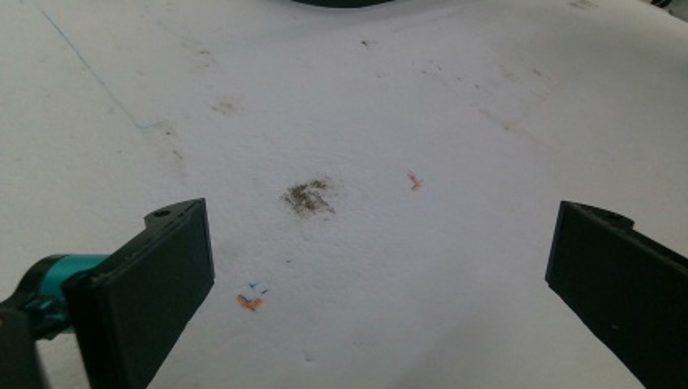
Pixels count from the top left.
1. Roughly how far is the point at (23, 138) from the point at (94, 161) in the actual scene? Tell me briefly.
Straight-line distance, the point at (23, 138) to the point at (94, 161): 3.3 cm.
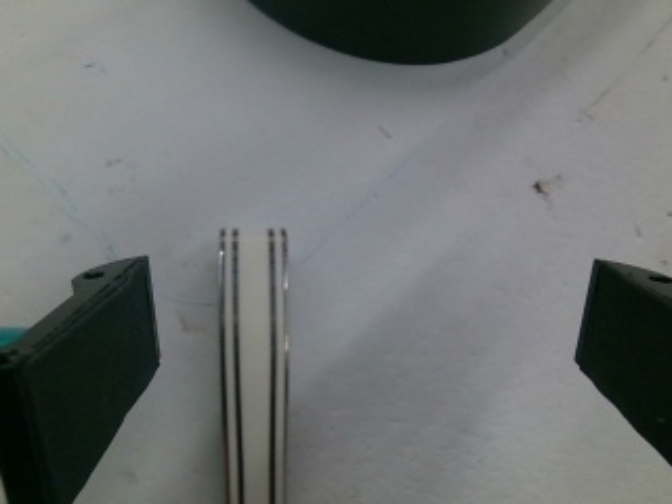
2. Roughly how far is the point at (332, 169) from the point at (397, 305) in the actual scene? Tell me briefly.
Straight-line distance, the point at (332, 169) to the point at (397, 305): 4.9 cm.
